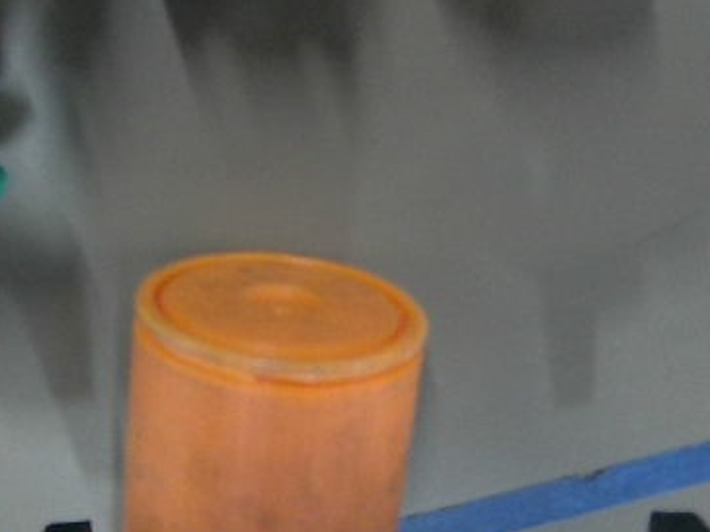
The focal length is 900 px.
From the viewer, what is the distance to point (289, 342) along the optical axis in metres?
0.137

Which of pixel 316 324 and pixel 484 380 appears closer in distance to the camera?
pixel 316 324

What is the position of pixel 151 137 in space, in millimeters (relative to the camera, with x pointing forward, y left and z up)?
(154, 35, 22)

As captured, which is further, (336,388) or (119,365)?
(119,365)

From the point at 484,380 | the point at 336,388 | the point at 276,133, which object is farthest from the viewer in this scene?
the point at 484,380

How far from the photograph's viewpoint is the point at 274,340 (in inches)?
5.41

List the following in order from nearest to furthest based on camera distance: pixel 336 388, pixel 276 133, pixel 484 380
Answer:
pixel 336 388 < pixel 276 133 < pixel 484 380

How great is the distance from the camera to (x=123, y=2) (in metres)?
0.146

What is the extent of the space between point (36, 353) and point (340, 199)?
0.063 meters

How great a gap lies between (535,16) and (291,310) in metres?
0.066

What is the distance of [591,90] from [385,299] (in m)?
0.053

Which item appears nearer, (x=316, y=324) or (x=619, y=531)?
(x=316, y=324)

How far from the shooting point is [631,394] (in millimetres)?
187

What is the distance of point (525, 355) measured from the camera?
7.10 inches

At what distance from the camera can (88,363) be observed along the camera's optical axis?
0.547 feet

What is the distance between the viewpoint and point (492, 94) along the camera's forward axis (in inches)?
6.33

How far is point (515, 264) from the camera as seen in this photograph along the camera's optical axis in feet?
0.568

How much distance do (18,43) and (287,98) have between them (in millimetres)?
46

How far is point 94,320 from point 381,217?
5.6 centimetres

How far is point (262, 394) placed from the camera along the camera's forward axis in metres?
0.132

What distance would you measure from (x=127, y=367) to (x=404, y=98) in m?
0.071

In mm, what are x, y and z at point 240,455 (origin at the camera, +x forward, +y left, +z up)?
(135, 17, -28)

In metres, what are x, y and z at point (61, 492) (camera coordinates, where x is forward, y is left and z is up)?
(0.175, 0.057, -0.044)
